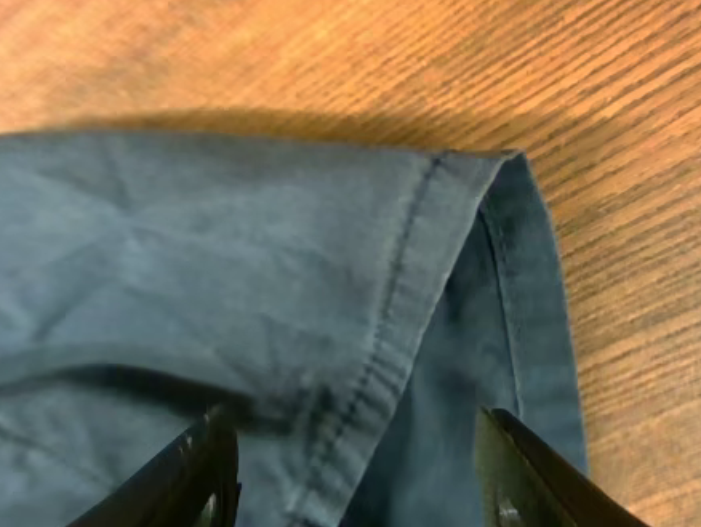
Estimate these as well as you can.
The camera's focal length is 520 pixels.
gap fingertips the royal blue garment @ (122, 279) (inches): 3.1
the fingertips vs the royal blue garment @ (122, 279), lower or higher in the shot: lower
